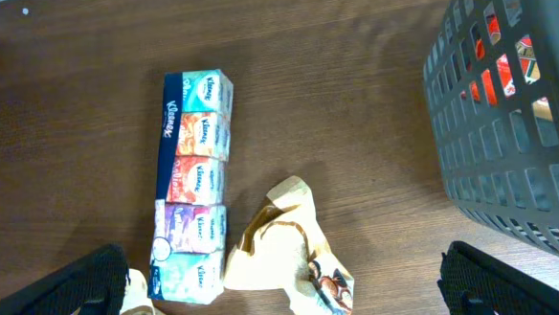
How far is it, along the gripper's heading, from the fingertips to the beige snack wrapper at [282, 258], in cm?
19.2
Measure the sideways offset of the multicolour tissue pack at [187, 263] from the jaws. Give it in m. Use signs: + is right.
-0.116
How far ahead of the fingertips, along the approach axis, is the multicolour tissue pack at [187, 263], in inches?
7.1
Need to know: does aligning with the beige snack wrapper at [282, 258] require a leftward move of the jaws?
yes
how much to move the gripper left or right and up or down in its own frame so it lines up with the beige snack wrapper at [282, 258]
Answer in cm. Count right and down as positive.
(-1.1, 19.3)
